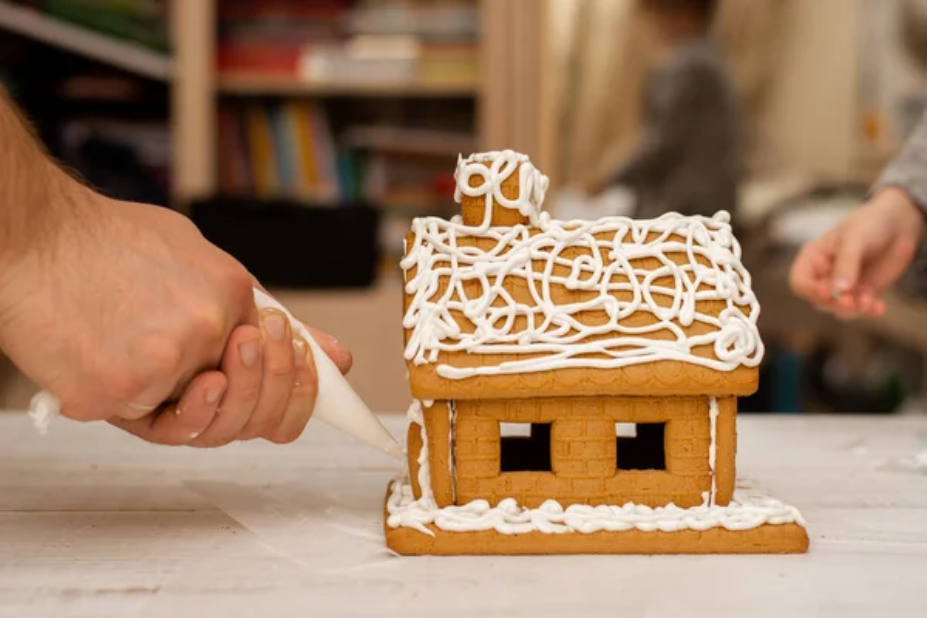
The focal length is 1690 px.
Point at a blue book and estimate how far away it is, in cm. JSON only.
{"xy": [285, 150], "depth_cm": 431.3}
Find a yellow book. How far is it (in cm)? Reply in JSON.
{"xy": [306, 149], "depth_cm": 431.3}
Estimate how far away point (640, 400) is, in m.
2.15
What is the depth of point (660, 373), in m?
2.12
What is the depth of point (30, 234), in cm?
206.5
